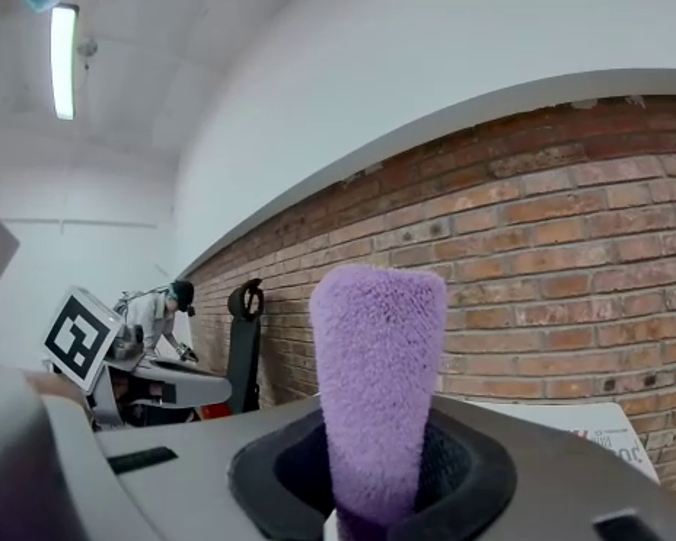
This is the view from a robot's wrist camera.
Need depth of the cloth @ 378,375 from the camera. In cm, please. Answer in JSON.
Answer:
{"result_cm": 5.8}
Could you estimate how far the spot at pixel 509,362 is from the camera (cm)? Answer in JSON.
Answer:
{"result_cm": 38.9}
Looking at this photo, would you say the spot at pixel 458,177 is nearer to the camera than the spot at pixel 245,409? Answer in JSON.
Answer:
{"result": true}
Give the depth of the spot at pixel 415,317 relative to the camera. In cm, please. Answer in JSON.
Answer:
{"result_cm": 6.1}
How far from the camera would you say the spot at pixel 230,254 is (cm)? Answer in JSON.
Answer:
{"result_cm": 147.8}
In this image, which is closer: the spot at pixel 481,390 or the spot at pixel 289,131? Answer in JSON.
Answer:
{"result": "spot at pixel 481,390"}
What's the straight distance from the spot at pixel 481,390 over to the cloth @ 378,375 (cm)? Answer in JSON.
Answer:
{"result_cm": 56.9}
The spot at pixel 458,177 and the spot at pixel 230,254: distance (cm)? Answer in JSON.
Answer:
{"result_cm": 144.0}
